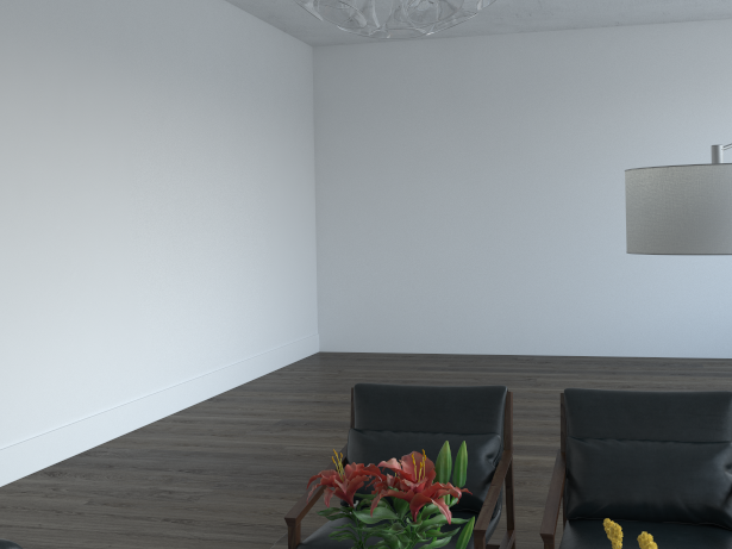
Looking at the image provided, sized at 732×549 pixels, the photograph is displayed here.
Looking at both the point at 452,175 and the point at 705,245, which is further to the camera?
the point at 452,175

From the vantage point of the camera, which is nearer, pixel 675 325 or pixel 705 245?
pixel 705 245

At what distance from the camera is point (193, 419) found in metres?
7.40

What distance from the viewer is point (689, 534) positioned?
3601mm

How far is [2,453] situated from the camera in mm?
5574

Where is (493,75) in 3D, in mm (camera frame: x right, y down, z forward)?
(1284, -2005, 10595)

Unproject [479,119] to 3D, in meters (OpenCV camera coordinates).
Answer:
(1.14, -1.57, 10.65)

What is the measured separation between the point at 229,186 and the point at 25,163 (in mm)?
3058

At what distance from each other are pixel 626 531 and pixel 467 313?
7.19m

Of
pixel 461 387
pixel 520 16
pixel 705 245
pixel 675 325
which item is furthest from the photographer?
pixel 675 325

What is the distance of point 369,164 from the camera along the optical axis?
10957 mm

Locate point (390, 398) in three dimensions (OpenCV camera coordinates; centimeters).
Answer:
(10, 50, 429)

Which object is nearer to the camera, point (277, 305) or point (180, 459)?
point (180, 459)

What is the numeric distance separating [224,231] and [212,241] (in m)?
0.27

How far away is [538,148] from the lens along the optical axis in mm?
10528

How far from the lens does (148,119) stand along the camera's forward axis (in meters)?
7.26

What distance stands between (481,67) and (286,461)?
5.77 meters

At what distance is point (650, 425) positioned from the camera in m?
4.02

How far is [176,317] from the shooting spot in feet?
25.4

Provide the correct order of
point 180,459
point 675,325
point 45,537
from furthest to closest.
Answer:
1. point 675,325
2. point 180,459
3. point 45,537

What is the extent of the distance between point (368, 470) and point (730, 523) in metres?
2.27

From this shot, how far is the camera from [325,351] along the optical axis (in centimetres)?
1118

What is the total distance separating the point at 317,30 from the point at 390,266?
2537 millimetres
